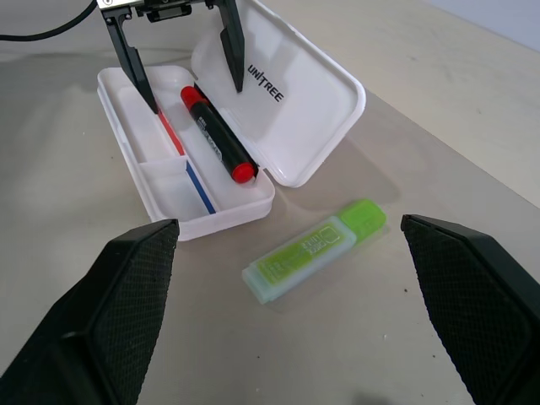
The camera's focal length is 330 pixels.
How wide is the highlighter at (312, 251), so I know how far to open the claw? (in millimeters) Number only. 24
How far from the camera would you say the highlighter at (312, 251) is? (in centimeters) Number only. 21.0
